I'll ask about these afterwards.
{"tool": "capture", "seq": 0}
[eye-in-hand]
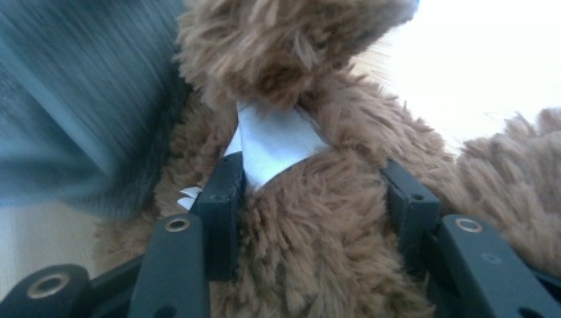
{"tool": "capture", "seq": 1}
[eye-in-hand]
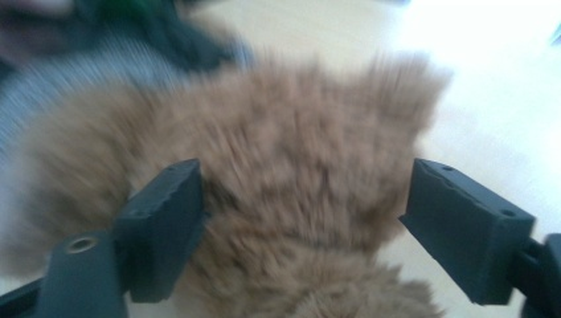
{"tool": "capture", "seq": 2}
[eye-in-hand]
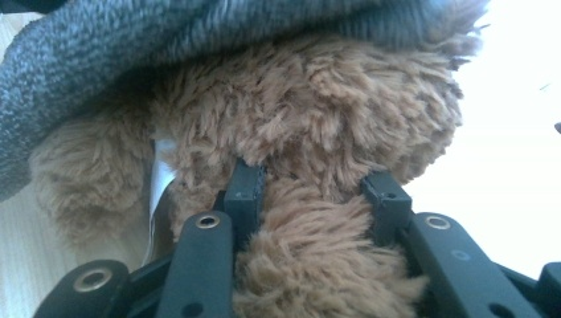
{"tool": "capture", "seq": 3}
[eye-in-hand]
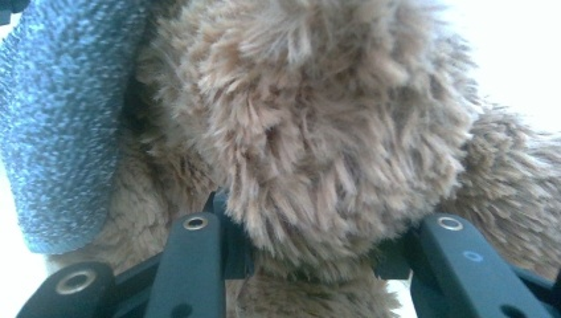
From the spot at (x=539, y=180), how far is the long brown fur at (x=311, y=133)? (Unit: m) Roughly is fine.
0.07 meters
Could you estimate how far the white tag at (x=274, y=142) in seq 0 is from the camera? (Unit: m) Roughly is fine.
0.09 meters
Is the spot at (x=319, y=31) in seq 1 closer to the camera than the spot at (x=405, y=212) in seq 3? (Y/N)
N
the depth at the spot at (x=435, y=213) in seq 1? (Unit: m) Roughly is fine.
0.08 meters
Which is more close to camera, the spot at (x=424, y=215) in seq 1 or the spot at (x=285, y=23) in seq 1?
the spot at (x=424, y=215) in seq 1
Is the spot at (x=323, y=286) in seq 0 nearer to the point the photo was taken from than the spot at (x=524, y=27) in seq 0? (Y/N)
Y
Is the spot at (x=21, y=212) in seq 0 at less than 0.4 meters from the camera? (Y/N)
Y
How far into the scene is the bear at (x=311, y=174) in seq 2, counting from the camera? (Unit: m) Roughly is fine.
0.09 meters
